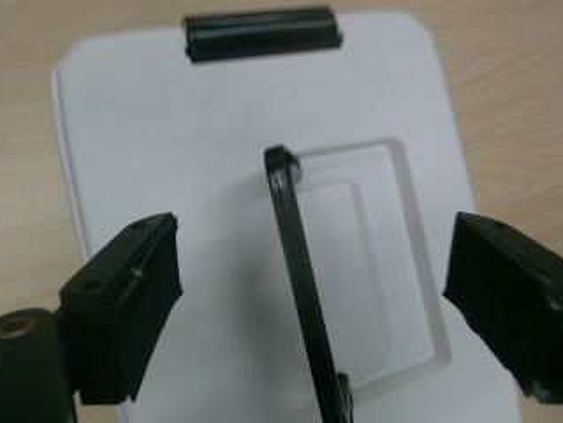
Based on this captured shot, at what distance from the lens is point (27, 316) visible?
65 millimetres

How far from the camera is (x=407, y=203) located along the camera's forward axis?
17.4 cm

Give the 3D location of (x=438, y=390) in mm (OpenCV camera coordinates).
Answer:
(70, 79, 170)

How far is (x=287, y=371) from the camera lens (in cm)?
15.5

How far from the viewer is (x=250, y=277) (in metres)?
0.15

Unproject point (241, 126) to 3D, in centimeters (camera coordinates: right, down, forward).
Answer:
(-1.6, -3.5, 15.8)

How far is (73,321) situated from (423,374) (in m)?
0.15

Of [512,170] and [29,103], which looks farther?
[512,170]

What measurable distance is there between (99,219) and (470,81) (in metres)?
0.35

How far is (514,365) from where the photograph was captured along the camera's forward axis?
0.250 feet

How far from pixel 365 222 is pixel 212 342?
8.2 centimetres

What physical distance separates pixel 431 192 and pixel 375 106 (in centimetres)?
4.7

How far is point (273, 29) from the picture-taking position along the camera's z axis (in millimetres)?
159

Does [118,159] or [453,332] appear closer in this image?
[118,159]

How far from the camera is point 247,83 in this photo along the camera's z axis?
0.522 ft

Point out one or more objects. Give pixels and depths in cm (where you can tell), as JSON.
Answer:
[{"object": "handle", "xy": [291, 230]}, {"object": "lid", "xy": [168, 133], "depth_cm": 15.0}]

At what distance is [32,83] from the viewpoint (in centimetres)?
26.3

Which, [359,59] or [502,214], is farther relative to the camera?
[502,214]
